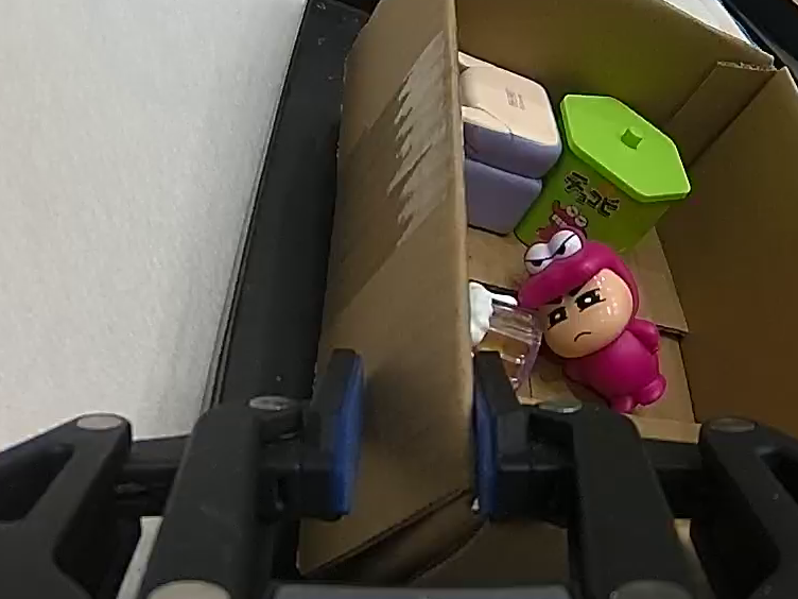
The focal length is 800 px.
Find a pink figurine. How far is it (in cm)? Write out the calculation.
Position in the image: (585, 296)
Edge pixels: (544, 242), (650, 403)
Span in pixels = √((650 − 544)² + (403 − 242)²) = 193 px
Actual span ≈ 6.4 cm
Distance from the camera = focal length × actual span / span in pixels = 800 × 6.4 / 193 = 26.5 cm
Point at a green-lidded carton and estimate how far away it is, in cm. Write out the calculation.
Position in the image: (614, 181)
Edge pixels: (555, 165), (669, 205)
Span in pixels = √((669 − 555)² + (205 − 165)²) = 121 px
Actual span ≈ 4.3 cm
Distance from the camera = focal length × actual span / span in pixels = 800 × 4.3 / 121 = 28.4 cm
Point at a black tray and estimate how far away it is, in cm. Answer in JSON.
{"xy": [272, 335], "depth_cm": 22.4}
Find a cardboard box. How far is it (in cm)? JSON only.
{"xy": [761, 281], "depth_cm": 26.8}
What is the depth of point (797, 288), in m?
0.251
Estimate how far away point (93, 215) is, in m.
0.240
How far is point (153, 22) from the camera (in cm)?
30.9
